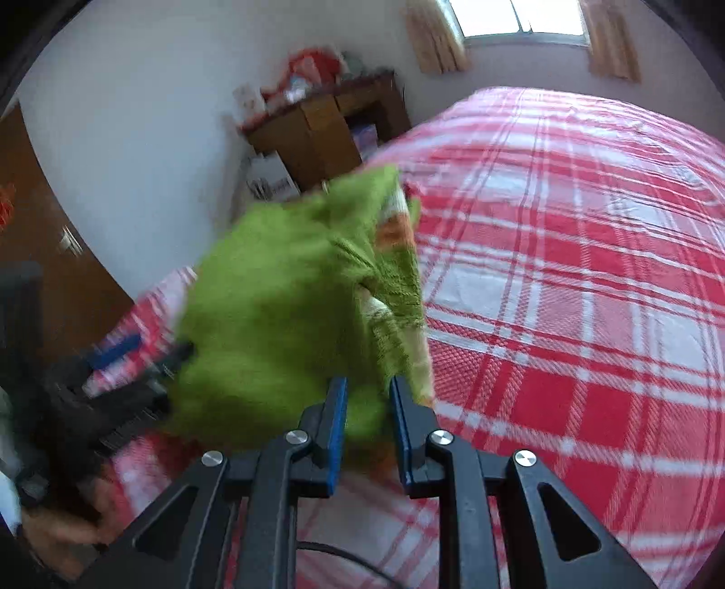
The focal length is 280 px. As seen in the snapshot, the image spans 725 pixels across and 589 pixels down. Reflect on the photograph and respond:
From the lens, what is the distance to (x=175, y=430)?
0.153m

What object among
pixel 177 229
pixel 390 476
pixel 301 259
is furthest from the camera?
pixel 177 229

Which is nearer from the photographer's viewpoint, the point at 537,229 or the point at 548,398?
the point at 548,398

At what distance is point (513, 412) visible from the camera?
4.68 inches

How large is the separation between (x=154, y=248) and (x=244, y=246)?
1.506 meters

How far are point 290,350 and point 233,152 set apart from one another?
1.888m

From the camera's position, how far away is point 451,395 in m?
0.138

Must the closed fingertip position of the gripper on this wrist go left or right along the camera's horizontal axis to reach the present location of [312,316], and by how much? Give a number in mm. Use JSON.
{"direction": "left", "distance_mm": 29}

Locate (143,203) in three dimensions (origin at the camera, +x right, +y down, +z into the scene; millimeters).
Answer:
(-1252, -612, 1109)

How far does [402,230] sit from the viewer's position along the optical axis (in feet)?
0.565

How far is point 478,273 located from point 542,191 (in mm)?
146

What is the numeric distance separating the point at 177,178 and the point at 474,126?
1614 millimetres

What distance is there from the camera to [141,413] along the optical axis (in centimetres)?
10.0

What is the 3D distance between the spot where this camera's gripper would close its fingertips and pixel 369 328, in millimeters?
28

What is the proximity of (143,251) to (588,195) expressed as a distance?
1.805m

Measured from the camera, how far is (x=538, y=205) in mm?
213

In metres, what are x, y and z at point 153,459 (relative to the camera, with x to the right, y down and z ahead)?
(-0.175, 0.122, 0.155)

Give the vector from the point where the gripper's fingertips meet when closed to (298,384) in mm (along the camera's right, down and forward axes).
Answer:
(-35, 1, 6)

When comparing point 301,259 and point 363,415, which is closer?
point 363,415

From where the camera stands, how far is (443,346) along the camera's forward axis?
158mm

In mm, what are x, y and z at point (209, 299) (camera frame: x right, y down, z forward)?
(-118, -9, 188)

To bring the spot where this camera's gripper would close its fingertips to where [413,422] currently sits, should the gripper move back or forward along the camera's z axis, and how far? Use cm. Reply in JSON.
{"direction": "back", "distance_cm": 4.4}

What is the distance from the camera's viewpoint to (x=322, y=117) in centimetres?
128.5

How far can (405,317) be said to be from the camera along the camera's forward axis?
140 mm

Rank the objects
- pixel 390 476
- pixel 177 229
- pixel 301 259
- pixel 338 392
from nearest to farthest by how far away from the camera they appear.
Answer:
pixel 338 392
pixel 390 476
pixel 301 259
pixel 177 229

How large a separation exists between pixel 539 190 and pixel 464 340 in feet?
0.666
